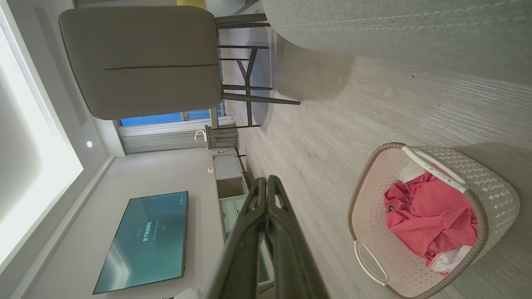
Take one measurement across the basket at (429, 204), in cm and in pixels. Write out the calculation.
Actual size ≈ 31.2 cm
Opposite edges: (370, 277), (468, 157)
Size in the image = √((468 - 370)² + (277 - 157)²) = 155 px
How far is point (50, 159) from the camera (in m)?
2.374
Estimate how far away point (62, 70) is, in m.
2.556
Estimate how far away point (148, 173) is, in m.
3.018
